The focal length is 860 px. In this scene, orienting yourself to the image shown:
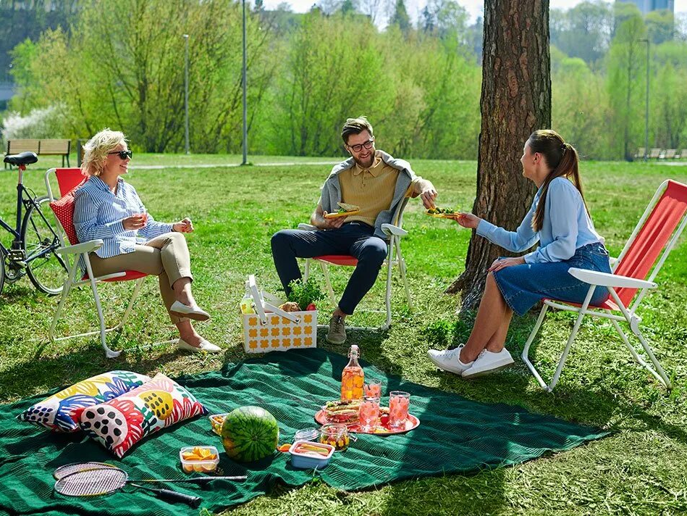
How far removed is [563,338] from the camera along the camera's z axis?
17.0ft

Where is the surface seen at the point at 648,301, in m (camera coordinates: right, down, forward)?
(2.21, 0.31, 6.25)

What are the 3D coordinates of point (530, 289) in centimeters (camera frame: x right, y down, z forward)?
(91, 15, 423)

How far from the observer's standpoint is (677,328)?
5.37 metres

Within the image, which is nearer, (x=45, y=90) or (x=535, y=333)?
(x=535, y=333)

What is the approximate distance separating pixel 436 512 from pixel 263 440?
76cm

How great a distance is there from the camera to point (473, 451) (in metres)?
3.49

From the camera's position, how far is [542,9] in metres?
5.59

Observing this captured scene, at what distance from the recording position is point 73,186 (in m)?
5.33

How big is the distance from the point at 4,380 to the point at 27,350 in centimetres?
51

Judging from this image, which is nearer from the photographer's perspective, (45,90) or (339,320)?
(339,320)

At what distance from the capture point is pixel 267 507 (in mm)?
3004

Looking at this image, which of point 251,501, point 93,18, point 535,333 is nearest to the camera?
point 251,501

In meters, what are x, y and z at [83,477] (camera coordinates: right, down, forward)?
(-0.96, 0.81, 3.16)

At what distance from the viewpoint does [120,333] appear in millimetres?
5321

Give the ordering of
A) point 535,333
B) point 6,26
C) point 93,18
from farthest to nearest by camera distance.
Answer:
point 6,26 > point 93,18 > point 535,333

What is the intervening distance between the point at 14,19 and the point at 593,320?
81746 millimetres

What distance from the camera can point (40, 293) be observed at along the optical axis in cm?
612

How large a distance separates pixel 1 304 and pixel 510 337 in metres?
3.36

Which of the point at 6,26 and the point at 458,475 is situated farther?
the point at 6,26

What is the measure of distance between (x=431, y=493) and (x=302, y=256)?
253cm

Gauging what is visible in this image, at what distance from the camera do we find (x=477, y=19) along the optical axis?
219 feet

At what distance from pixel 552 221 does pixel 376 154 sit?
5.40 feet
